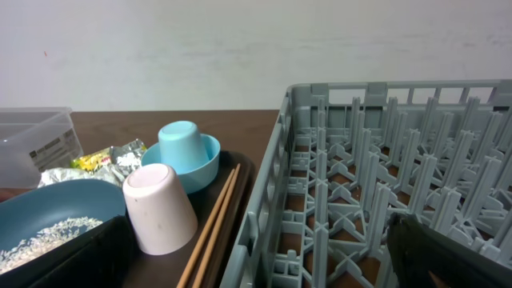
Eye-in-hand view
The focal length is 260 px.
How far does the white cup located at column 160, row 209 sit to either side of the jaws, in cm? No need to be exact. Left: 10 centimeters
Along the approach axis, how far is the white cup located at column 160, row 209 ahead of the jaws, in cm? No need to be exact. 14 centimeters
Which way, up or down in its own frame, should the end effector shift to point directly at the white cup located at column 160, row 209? Down
